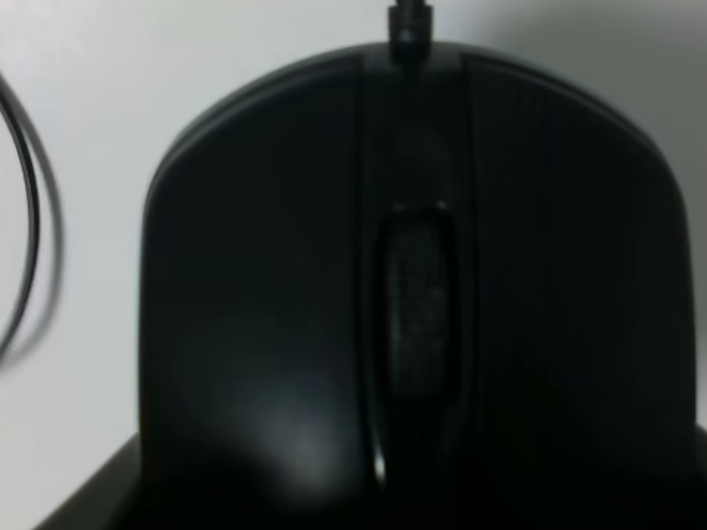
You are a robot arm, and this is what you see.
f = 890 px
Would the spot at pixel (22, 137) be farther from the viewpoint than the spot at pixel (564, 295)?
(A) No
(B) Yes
(B) Yes
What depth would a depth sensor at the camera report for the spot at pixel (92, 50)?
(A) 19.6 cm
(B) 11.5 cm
(A) 19.6 cm
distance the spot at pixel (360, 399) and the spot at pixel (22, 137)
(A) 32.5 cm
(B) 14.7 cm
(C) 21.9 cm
(B) 14.7 cm
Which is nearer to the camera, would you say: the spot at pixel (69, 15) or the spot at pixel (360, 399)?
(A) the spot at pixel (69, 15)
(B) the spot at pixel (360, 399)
(B) the spot at pixel (360, 399)
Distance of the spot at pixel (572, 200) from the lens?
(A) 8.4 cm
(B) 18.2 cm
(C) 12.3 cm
(A) 8.4 cm
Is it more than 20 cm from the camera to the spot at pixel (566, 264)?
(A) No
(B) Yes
(A) No
